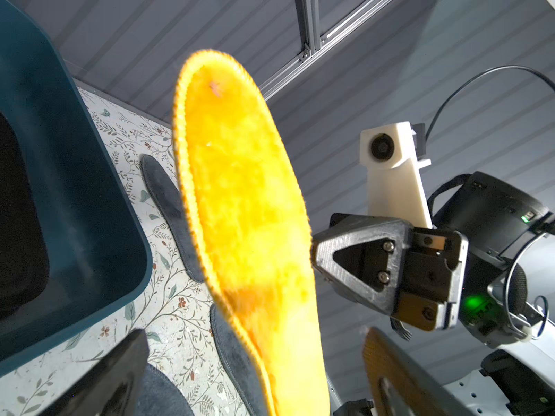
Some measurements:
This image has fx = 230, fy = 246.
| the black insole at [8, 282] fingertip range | 21.1 cm |
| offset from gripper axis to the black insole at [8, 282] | 19.3 cm to the left, 4.3 cm down |
